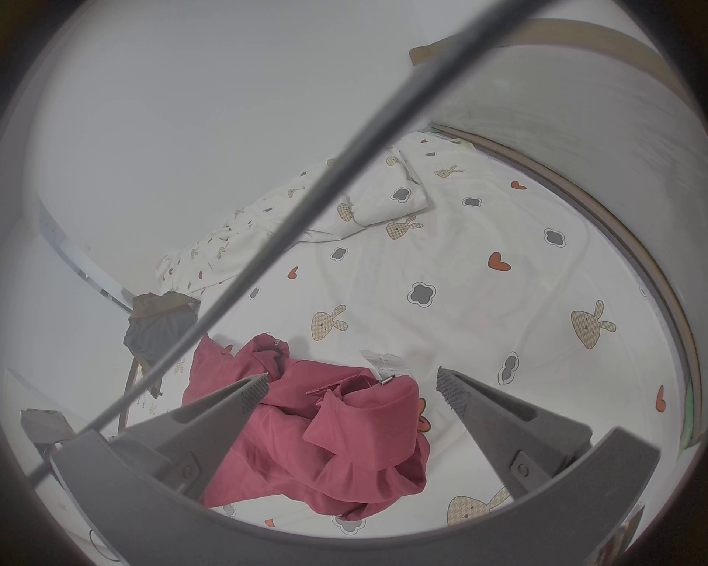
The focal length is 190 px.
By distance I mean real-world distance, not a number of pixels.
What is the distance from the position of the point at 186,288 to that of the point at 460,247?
4.115 feet

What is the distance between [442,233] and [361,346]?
0.272 meters

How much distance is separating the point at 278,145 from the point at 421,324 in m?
1.011

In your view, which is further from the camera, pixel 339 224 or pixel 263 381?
pixel 339 224

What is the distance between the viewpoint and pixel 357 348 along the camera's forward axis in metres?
0.299

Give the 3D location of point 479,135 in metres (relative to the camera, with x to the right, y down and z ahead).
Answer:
(0.443, -0.519, 0.483)

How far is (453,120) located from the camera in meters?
0.573

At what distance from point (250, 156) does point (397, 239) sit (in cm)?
90.7

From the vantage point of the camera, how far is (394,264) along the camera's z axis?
1.208 feet

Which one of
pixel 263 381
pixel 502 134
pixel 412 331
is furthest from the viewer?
pixel 502 134

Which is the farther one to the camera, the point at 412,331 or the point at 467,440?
the point at 412,331

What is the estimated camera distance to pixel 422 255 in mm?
353

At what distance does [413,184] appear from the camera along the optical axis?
16.28 inches

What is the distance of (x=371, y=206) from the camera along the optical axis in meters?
0.428

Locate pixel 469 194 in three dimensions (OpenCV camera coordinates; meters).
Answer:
(0.285, -0.218, 0.397)

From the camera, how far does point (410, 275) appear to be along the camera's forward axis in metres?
0.338

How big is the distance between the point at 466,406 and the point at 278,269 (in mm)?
550

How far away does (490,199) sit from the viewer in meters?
0.361

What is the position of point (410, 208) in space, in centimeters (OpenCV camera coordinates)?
(12.9, -16.9, 40.5)

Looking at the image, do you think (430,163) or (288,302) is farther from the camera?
(430,163)

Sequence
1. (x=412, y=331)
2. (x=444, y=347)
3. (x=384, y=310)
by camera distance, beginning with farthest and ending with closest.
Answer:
(x=384, y=310), (x=412, y=331), (x=444, y=347)

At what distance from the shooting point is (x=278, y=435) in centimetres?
18.7

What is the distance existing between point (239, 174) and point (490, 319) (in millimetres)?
1184
